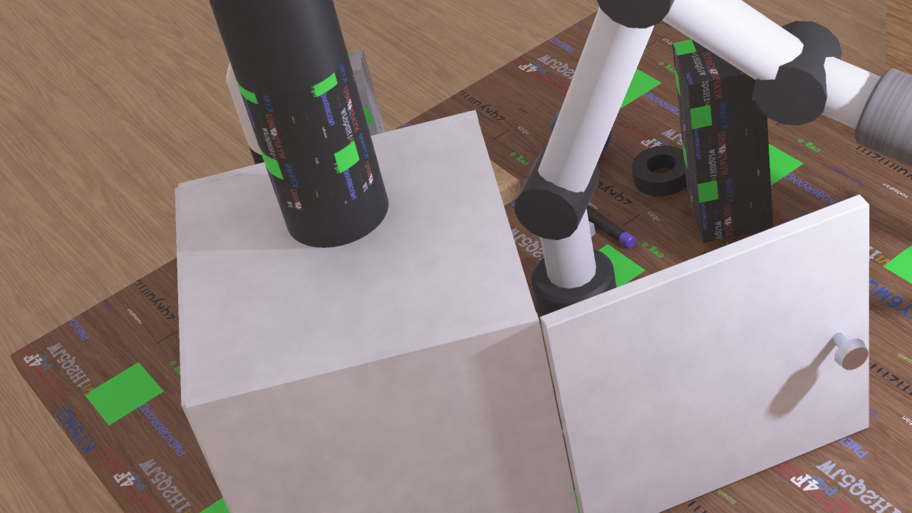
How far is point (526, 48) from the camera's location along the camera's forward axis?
119.54 inches

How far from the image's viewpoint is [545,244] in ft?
4.719

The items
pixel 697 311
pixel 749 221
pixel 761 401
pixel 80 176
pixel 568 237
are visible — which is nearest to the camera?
pixel 697 311

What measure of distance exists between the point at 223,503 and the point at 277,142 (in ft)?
1.319

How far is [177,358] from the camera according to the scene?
5.065 feet

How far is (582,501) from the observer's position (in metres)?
1.240

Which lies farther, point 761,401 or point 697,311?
point 761,401

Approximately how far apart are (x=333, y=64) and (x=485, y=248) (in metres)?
0.190

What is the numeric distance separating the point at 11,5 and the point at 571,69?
2172mm

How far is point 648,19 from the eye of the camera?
3.918 feet

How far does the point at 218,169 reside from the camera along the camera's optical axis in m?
2.922

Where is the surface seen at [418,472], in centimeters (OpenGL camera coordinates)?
(-3.0, -17.4, -119.8)

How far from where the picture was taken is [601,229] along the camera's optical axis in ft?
5.135

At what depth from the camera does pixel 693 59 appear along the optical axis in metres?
1.423

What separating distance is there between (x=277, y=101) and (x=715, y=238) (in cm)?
57.6

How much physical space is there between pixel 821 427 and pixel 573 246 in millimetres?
292

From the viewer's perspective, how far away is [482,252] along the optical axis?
1179mm

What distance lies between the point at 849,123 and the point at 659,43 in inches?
21.79

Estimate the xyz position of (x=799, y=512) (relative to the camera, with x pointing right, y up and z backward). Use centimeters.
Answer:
(29.0, -21.7, -126.1)

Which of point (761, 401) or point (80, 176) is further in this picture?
point (80, 176)

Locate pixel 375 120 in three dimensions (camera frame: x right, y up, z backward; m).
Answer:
(-0.086, 0.145, -1.594)

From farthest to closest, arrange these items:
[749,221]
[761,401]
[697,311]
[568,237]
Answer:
[749,221] > [568,237] > [761,401] > [697,311]
